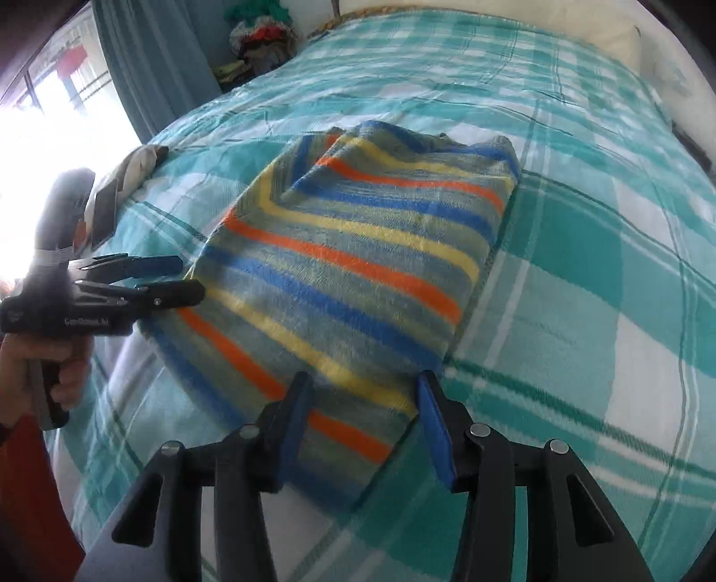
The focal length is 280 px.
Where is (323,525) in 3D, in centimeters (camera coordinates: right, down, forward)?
(-1.6, 9.2, 8.9)

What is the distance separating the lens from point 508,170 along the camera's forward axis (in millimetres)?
162

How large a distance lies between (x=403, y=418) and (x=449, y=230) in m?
0.097

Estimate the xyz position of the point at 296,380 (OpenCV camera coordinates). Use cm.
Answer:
(-2.6, 2.9, 10.6)

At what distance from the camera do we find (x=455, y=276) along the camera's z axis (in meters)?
0.128

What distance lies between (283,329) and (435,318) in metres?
0.074

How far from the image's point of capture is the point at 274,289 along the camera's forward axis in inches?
5.76

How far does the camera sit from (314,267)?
0.479ft

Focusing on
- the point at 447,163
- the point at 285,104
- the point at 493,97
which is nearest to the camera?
the point at 447,163

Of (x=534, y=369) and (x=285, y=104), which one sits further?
(x=285, y=104)

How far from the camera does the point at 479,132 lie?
0.218m

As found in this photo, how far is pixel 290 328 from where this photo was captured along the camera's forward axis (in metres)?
0.133

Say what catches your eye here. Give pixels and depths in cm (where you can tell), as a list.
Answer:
- teal checked bedspread (604, 269)
- small knit garment (358, 251): 14.4 cm
- blue curtain (156, 67)

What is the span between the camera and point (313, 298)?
13.6 cm

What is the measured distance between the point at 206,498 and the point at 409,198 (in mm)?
205

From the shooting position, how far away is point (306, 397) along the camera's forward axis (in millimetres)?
102

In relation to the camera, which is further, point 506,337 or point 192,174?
point 192,174

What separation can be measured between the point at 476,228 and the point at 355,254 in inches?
2.68
